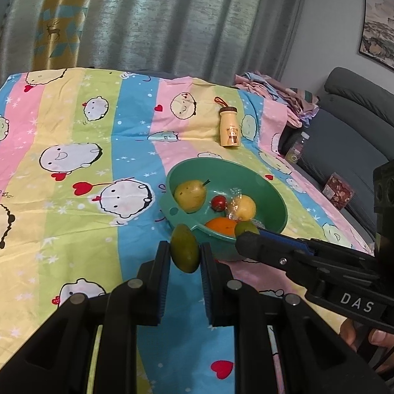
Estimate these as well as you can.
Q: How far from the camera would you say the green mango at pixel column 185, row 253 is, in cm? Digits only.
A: 11.1
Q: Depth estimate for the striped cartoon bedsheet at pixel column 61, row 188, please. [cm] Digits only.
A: 30.3
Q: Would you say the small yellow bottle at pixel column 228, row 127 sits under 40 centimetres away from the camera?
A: No.
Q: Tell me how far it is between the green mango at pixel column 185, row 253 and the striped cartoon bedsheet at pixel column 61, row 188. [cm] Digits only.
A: 32.3
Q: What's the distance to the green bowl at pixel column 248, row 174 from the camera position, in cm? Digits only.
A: 37.9
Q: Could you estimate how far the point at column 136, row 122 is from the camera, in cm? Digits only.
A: 54.2
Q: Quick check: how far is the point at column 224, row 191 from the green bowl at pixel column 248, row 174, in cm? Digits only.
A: 6.3
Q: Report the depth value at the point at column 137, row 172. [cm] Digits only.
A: 40.5
